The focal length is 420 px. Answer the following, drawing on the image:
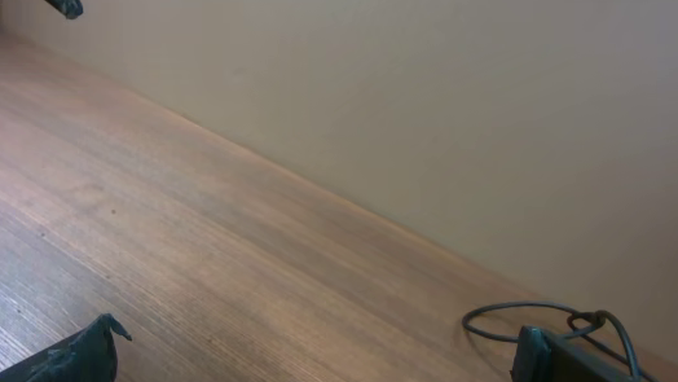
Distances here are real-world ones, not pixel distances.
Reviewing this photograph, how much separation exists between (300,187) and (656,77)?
470 mm

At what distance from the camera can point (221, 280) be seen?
1.294 feet

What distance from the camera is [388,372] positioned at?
1.196 feet

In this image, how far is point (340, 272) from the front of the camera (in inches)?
18.77

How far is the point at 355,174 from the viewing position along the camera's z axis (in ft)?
2.156

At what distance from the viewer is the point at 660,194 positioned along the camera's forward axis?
0.525 metres

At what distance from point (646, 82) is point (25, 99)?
81.9 cm

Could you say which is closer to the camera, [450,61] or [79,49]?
[450,61]

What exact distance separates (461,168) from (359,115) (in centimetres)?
16.7

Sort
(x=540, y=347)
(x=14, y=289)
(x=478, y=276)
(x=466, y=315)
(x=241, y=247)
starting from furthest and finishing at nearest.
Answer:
(x=478, y=276) > (x=466, y=315) > (x=241, y=247) > (x=14, y=289) > (x=540, y=347)

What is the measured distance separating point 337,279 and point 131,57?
0.587m

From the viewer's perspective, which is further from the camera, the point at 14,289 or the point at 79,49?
the point at 79,49

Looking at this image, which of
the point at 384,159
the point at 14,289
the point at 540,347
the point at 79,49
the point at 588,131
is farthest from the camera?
the point at 79,49

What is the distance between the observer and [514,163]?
574mm

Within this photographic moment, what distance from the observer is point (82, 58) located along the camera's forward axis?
794mm

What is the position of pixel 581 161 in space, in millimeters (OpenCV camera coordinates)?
(309, -38, 545)

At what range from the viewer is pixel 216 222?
47.8 cm

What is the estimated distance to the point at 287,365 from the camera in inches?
13.04

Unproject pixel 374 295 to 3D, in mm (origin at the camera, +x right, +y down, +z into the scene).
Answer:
(38, 114, 459)

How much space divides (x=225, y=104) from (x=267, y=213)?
0.264 metres

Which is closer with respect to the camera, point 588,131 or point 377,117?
point 588,131

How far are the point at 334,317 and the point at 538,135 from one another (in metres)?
0.361

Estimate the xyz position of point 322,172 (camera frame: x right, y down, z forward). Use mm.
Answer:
(-27, -29, 676)
